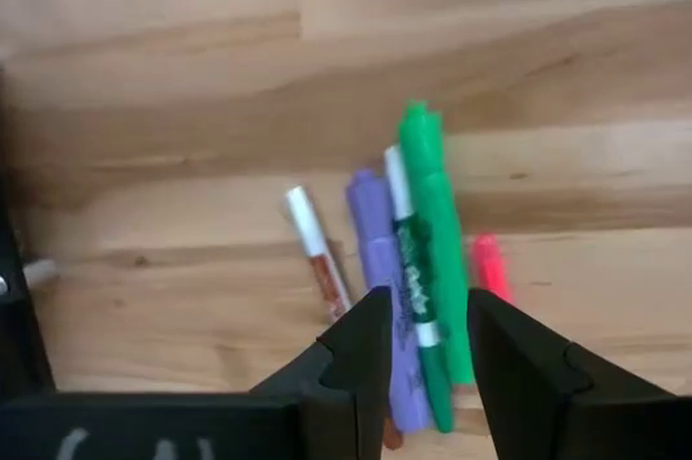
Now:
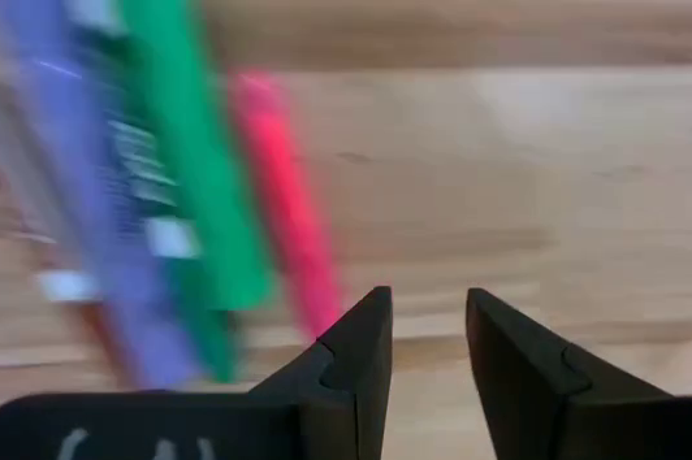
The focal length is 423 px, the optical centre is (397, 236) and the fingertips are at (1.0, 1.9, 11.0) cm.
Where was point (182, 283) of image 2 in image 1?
[425, 362]
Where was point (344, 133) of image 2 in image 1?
[539, 269]
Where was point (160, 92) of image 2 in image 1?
[432, 247]
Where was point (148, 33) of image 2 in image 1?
[427, 213]
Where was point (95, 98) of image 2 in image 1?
[397, 253]
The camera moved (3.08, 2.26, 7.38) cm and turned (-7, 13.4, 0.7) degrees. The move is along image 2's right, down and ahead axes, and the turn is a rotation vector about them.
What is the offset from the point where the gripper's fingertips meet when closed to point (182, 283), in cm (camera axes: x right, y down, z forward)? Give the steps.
Same point in image 1: (425, 362)
Lens distortion: small
With the camera's turn undone = (425, 362) rotated by (7, -13.4, -0.7) degrees = (327, 309)
Shift in x = 327 - 182 = 145 px
Pixels from centre = 327 - 397 = -70 px
Depth = (focal length * move right - pixels from centre * move ahead) / shift = (423 * 3.08 - (-70) * 7.38) / 145 = (1302.84 - (-516.6)) / 145 = 1819.44 / 145 = 12.5 cm
Right of the camera = (x - centre x) * depth / focal length = (182 - 397) * 12.5 / 423 = -6.4 cm
Down from the camera = (y - centre y) * depth / focal length = (283 - 236) * 12.5 / 423 = 1.4 cm
Offset = (right, down, depth) - fingertips = (-6.4, 1.4, 12.5) - (1.0, 1.9, 11.0) = (-7.4, -0.5, 1.5) cm
Would the fingertips close on that exact spot? no
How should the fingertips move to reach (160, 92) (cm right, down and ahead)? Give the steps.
Same point in image 1: (432, 247)
Lens distortion: small
With the camera's turn undone = (432, 247) rotated by (7, -13.4, -0.7) degrees = (332, 195)
Shift in x = 332 - 160 = 172 px
Pixels from centre = 332 - 397 = -65 px
Depth = (focal length * move right - pixels from centre * move ahead) / shift = (423 * 3.08 - (-65) * 7.38) / 172 = (1302.84 - (-479.7)) / 172 = 1782.54 / 172 = 10.4 cm
Right of the camera = (x - centre x) * depth / focal length = (160 - 397) * 10.4 / 423 = -5.8 cm
Down from the camera = (y - centre y) * depth / focal length = (92 - 236) * 10.4 / 423 = -3.5 cm
Offset = (right, down, depth) - fingertips = (-5.8, -3.5, 10.4) - (1.0, 1.9, 11.0) = (-6.8, -5.4, -0.6) cm
Would the fingertips close on that exact spot? no
